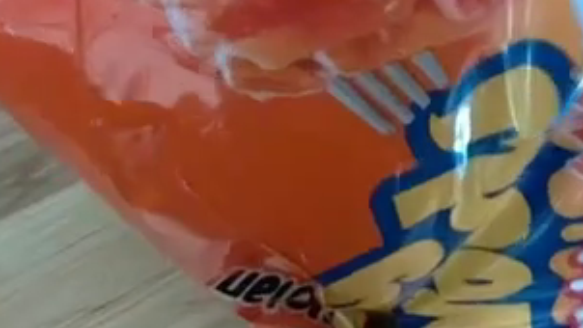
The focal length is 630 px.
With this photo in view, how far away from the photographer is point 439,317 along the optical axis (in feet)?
0.346

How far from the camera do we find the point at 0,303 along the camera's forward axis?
0.108 m

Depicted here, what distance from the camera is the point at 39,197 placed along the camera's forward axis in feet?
0.347

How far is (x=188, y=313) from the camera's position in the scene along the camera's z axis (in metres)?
0.116

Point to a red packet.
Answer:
(446, 174)

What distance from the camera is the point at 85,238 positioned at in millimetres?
109

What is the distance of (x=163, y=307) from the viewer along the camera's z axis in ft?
0.375

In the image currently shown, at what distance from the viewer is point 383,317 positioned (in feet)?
0.335
